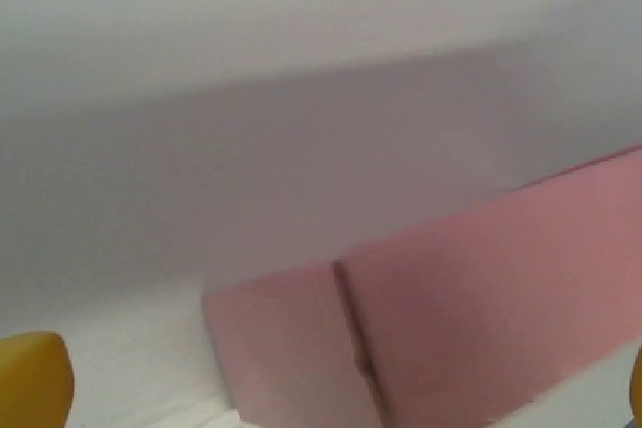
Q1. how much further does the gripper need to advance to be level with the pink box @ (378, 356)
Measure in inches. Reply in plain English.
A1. Moving straight along its axis, the tool tip reaches the level of the pink box @ (378, 356) after 0.3 in.

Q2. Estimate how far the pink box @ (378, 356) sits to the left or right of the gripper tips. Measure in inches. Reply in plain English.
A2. Compared with the fingertips, the pink box @ (378, 356) sits off to the side by 0.1 in right.

